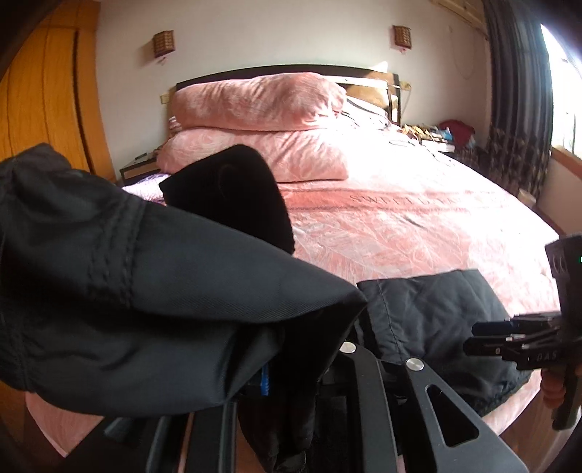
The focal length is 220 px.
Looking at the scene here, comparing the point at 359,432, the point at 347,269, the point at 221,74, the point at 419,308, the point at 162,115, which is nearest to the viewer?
the point at 359,432

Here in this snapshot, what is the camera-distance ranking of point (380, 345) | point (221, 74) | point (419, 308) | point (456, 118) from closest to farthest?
point (380, 345)
point (419, 308)
point (221, 74)
point (456, 118)

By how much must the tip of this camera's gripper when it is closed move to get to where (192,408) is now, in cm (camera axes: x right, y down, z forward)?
(-2.7, 1.0, -8.5)

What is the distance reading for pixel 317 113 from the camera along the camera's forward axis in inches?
22.64

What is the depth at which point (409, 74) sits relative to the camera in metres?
1.397

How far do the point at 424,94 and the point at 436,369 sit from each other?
2419 millimetres

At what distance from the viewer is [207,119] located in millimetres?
608

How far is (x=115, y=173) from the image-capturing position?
162.0 centimetres

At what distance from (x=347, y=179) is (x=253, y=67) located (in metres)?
1.433

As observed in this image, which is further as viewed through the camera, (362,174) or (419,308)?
(362,174)

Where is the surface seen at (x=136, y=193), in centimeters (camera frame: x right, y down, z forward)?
(-47.5, -16.7, 55.7)

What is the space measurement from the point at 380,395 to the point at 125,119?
2376 mm

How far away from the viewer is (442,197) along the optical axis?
574 millimetres

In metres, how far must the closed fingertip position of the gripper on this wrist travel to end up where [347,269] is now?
0.249

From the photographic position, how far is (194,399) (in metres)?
0.046

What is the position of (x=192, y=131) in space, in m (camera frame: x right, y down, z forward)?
(-0.327, -0.388, 0.622)

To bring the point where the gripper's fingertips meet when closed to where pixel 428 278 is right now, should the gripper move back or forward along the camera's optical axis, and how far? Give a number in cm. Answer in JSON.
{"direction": "forward", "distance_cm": 13.4}

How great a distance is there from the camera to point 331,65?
53.80 inches

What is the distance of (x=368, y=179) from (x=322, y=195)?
8.73 inches

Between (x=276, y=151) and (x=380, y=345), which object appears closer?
(x=380, y=345)

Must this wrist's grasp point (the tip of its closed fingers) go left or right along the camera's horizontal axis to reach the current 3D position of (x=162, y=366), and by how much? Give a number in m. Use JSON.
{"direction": "left", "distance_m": 0.033}

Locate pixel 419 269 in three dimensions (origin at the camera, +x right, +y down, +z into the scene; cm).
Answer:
(22.6, 3.8, 34.5)

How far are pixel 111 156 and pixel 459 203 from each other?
8.550 feet

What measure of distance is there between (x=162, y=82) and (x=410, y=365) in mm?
2189

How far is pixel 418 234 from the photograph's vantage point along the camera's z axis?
431 millimetres

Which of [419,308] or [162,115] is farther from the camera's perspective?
[162,115]

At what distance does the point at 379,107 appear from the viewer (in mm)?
1537
